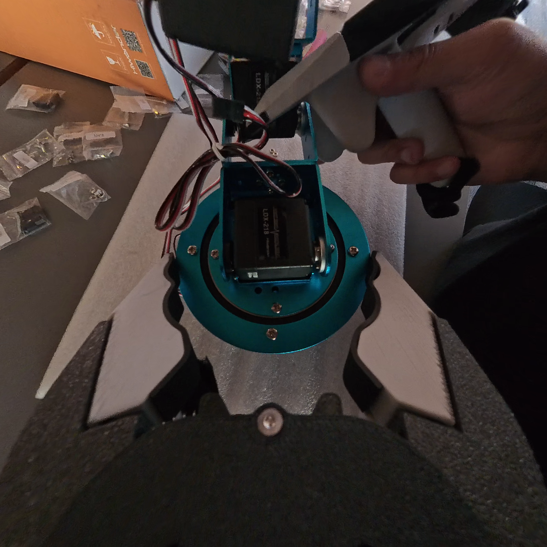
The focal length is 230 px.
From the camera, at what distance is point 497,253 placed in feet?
0.628

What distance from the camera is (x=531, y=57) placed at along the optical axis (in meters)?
0.119

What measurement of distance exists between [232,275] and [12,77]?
43.8cm

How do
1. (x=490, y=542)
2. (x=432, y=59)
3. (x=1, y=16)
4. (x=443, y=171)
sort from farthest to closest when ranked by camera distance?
(x=1, y=16)
(x=443, y=171)
(x=432, y=59)
(x=490, y=542)

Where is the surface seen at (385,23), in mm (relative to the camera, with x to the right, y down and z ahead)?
(56, -125, 115)

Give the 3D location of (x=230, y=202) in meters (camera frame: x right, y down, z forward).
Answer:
(-0.026, -0.042, 0.137)

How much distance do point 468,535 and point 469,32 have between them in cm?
20.1

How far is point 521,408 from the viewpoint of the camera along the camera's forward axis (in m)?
0.140

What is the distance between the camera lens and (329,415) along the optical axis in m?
0.053

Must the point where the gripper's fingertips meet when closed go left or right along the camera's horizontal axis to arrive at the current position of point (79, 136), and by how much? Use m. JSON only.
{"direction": "left", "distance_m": 0.223}

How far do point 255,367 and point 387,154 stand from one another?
0.198m

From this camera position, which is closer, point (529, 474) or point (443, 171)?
point (529, 474)

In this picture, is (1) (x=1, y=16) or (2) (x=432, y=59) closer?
(2) (x=432, y=59)

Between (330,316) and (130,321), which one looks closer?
(130,321)

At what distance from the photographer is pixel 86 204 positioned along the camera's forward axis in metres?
0.236

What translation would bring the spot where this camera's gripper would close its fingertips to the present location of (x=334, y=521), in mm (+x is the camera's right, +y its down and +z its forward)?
(10, 56, -114)

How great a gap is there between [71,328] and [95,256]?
0.068 metres

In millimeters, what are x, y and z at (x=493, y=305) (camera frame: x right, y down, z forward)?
(167, 25, 174)

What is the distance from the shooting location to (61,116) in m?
0.276

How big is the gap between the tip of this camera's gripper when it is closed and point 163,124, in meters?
0.243

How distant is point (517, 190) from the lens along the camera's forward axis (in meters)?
1.002

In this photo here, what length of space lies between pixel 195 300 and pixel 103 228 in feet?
0.576

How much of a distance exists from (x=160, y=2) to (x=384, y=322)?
155 millimetres

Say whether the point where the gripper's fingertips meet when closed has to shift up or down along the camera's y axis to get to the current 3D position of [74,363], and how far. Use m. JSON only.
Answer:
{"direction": "down", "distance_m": 0.041}

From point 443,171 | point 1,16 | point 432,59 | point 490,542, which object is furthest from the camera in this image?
point 1,16

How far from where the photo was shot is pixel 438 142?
0.161 meters

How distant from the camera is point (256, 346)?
4.67 inches
